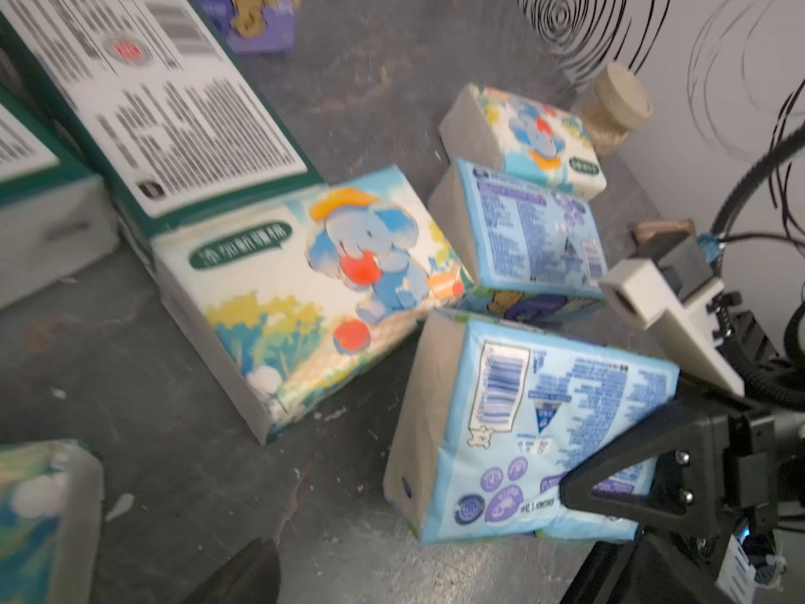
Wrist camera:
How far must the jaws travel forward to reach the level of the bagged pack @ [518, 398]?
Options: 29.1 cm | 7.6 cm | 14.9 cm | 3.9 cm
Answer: 7.6 cm
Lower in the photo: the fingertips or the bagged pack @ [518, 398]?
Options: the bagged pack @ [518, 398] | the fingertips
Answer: the fingertips
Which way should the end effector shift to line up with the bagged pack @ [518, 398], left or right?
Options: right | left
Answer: right
